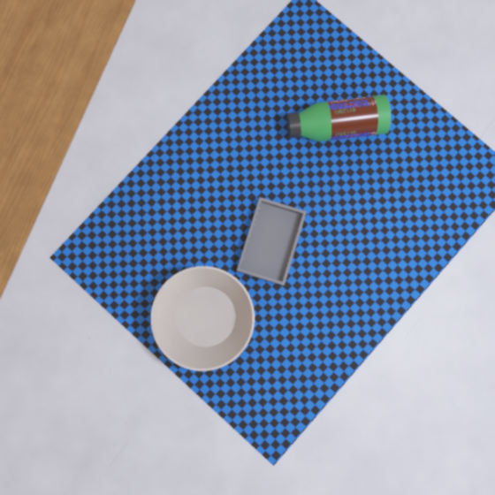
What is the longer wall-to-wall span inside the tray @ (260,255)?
about 8.6 cm
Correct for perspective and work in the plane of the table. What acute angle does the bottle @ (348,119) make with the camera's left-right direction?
about 7°
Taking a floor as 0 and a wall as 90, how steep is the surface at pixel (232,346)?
about 65°
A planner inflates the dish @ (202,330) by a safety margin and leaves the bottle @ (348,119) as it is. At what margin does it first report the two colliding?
about 18.1 cm
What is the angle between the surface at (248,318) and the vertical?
about 26°
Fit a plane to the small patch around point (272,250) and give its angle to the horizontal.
about 0°
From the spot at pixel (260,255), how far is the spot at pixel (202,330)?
about 11.4 cm
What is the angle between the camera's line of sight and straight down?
about 6°
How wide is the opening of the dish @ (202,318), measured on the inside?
about 11.2 cm
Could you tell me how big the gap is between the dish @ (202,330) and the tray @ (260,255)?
about 2.0 cm
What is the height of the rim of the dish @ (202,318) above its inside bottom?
about 4.3 cm
